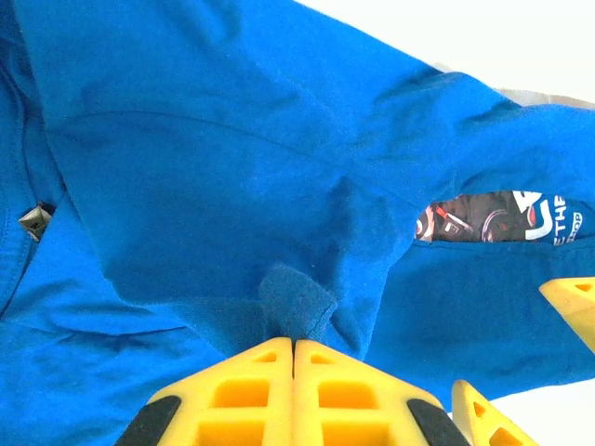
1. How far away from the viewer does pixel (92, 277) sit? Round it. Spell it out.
Six inches
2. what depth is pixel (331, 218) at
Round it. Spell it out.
Eight inches
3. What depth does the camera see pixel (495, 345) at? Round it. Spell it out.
Eleven inches
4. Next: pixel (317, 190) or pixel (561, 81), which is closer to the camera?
Pixel (317, 190)
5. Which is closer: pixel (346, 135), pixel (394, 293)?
Pixel (346, 135)
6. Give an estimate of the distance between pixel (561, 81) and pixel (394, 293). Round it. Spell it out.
Nine inches
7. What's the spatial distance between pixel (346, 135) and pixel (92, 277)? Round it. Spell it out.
Six inches
